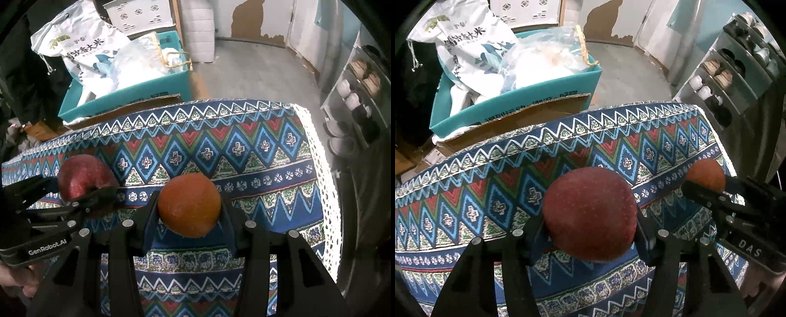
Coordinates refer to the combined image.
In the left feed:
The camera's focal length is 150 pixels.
Along the camera's viewing axis, the orange located at (189, 206) is 88 millimetres out.
The depth of the point at (222, 285) is 114 millimetres.
The straight-line distance between the apple located at (83, 179) and the orange located at (189, 206) is 105 millimetres.
The image puts the apple located at (83, 179) at a depth of 117 millimetres.
Straight-line distance, the point at (286, 169) to the point at (146, 156): 167 millimetres.
The segment joining the point at (222, 285) and the point at (199, 283) has a length of 26 millimetres.
The point at (199, 283) has a depth from the camera of 120 millimetres.
The point at (270, 235) is at a depth of 67 millimetres.
